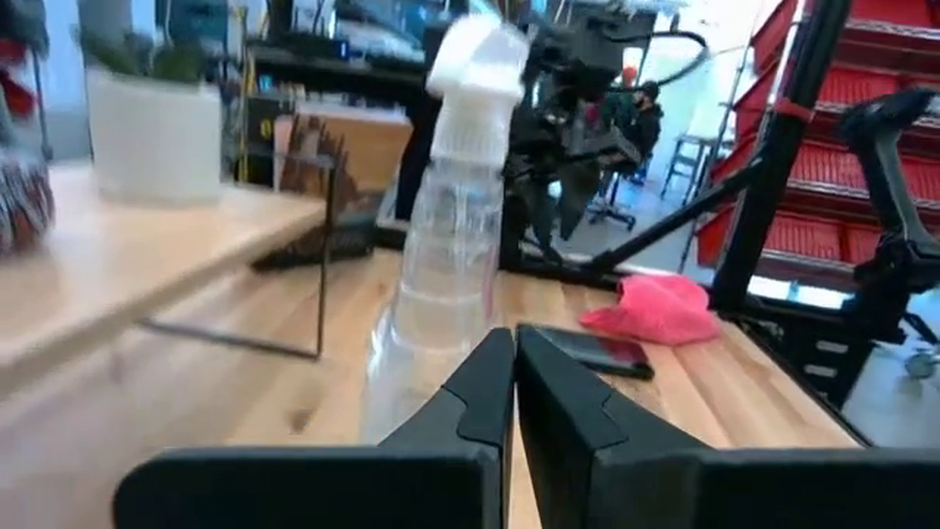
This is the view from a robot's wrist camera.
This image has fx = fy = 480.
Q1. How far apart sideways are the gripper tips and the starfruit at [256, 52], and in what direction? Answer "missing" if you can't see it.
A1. missing

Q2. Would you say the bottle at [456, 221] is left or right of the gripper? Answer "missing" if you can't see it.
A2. That's left.

